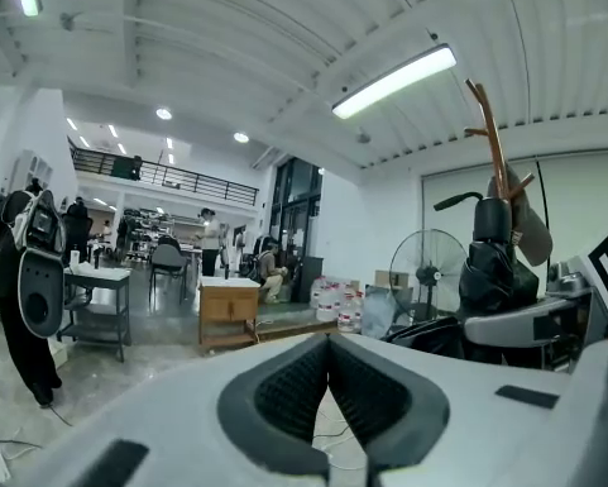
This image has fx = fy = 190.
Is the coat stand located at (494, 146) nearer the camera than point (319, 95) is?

Yes

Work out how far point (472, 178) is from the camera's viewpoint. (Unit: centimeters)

206.8 cm

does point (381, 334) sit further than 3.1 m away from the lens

No

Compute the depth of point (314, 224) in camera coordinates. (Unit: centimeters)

524.6 cm

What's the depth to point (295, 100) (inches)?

75.3 in

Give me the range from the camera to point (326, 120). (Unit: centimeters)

227.8 cm

